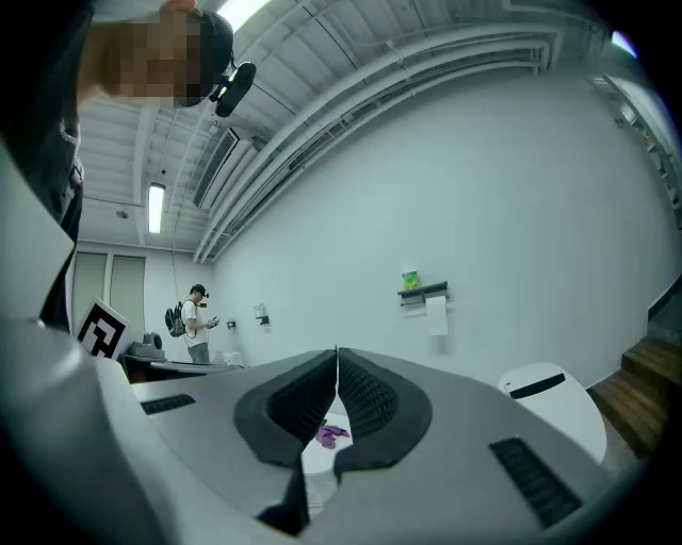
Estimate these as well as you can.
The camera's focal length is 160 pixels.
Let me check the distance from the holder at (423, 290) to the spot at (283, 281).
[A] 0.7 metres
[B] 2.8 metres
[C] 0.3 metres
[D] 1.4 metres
[D]
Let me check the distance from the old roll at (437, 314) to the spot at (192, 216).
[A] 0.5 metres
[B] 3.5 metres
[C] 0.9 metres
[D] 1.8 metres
[B]
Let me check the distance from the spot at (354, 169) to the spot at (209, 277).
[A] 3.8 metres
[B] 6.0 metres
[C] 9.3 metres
[A]
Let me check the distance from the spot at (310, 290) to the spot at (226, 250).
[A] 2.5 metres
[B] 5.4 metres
[A]
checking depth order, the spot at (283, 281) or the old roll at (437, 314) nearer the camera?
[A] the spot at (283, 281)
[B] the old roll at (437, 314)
[B]
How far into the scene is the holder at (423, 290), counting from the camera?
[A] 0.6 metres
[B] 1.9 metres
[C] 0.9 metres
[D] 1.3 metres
[C]
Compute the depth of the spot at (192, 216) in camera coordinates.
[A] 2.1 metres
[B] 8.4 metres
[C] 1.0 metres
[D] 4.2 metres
[A]
